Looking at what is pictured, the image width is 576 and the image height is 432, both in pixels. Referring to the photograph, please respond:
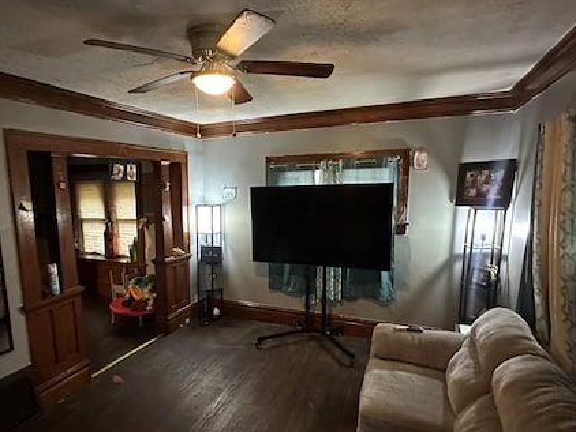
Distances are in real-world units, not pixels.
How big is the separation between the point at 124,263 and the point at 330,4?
4592mm

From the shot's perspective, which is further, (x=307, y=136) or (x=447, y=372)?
(x=307, y=136)

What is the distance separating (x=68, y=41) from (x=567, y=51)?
2722mm

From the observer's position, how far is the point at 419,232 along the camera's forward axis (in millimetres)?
3820

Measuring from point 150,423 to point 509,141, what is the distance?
3802 millimetres

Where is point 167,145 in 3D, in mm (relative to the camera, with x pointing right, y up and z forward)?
(-1389, 783, 3946)

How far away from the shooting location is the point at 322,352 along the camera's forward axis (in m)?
3.61

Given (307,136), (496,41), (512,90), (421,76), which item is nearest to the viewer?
(496,41)

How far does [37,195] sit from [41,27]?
1.84m

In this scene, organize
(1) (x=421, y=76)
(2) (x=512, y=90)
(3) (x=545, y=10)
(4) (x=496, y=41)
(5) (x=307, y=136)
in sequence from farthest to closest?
(5) (x=307, y=136)
(2) (x=512, y=90)
(1) (x=421, y=76)
(4) (x=496, y=41)
(3) (x=545, y=10)

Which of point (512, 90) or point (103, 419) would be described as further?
point (512, 90)

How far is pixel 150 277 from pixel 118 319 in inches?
30.3

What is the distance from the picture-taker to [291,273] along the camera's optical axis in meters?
4.21

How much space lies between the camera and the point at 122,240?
5238 millimetres

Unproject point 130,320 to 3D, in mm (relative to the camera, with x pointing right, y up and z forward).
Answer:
(-2057, -1371, 4297)

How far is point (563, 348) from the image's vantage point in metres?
1.96

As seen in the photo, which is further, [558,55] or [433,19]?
[558,55]

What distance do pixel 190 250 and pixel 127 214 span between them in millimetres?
1522

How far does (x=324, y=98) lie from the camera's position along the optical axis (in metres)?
3.36

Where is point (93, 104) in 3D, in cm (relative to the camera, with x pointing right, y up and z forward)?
(-167, 94, 292)

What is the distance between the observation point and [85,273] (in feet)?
17.5

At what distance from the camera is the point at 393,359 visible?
2527mm

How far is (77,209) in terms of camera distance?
548 cm
